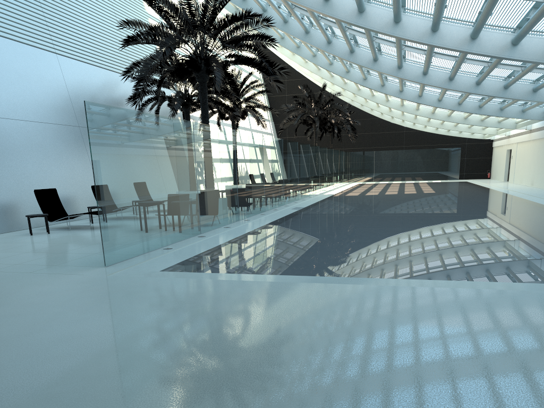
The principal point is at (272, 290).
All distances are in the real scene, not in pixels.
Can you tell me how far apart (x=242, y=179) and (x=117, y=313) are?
980 centimetres

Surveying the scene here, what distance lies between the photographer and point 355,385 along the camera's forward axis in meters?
3.36

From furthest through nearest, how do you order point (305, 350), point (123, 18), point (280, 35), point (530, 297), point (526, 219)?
point (280, 35) > point (123, 18) > point (526, 219) > point (530, 297) > point (305, 350)

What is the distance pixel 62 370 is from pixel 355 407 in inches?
93.5

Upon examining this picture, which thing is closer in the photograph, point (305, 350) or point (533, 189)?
point (305, 350)

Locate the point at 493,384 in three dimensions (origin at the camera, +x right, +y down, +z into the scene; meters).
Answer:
(1.58, 0.68, 3.31)

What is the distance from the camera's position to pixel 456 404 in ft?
10.0

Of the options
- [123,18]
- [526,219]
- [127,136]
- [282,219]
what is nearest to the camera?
[127,136]

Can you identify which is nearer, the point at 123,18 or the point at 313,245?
the point at 313,245

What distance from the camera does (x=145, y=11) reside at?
76.2 ft

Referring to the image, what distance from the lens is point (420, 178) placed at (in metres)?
40.0

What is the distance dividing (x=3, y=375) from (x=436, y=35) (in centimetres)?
1221

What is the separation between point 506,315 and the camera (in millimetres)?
4765

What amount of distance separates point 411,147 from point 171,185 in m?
35.5

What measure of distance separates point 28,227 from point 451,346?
39.8ft

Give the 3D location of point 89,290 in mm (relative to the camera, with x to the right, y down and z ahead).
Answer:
(-2506, 2, 6360)

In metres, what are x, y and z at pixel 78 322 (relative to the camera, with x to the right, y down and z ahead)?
(-2.08, 0.35, 4.99)

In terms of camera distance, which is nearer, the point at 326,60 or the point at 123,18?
the point at 123,18

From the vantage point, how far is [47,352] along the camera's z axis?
165 inches

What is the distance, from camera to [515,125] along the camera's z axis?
27274 millimetres

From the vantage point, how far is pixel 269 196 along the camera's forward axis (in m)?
17.3

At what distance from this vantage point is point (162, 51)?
42.3ft

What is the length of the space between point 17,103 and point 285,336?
14.2m
